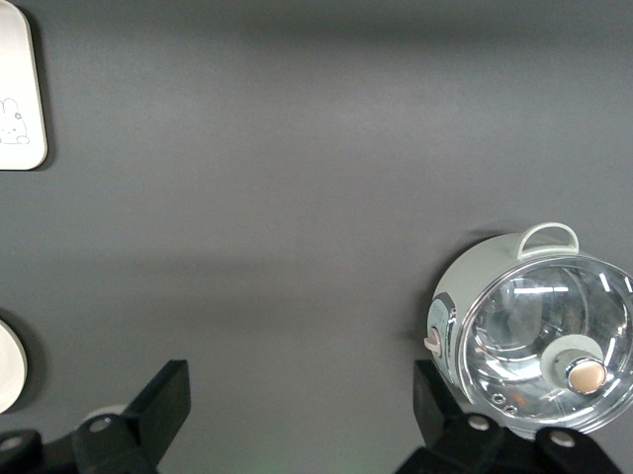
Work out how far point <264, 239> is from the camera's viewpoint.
About 0.569 meters
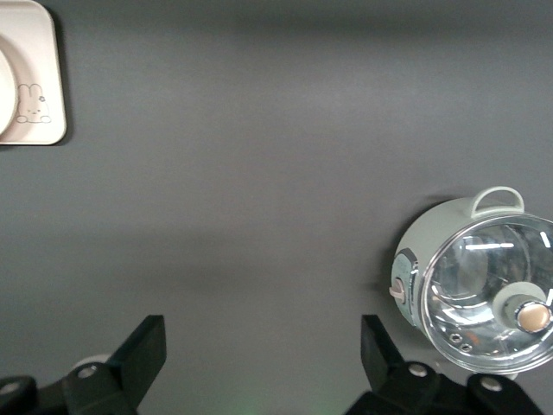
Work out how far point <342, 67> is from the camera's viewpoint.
About 0.535 meters
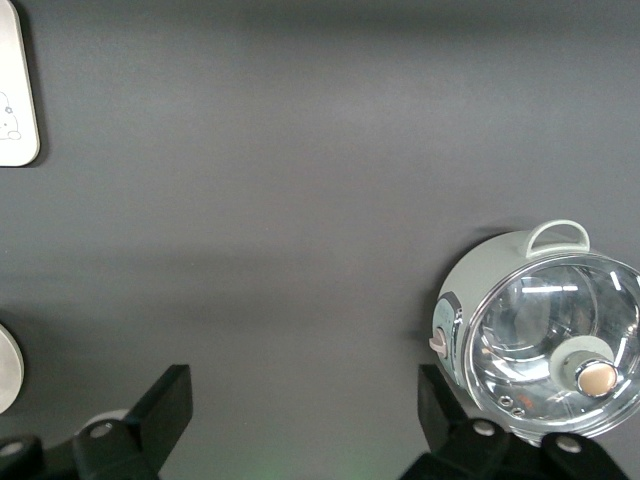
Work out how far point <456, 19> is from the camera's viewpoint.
About 0.492 meters
